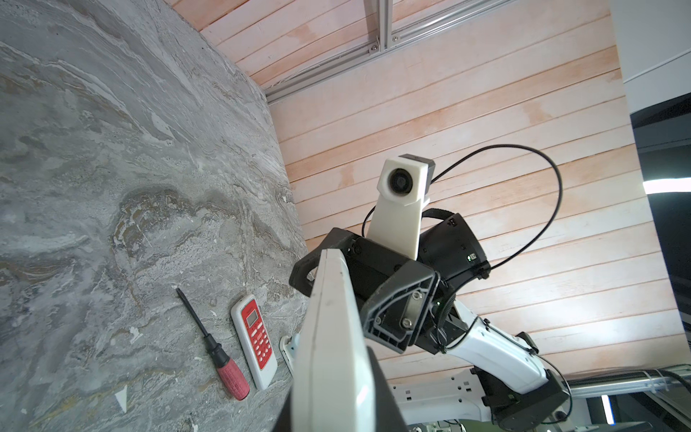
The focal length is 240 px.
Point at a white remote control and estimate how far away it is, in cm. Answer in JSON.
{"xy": [248, 321], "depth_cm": 37.3}
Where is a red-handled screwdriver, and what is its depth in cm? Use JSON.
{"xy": [231, 375], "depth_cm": 31.4}
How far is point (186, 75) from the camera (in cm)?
40.0
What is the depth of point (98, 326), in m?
0.207
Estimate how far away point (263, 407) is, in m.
0.385
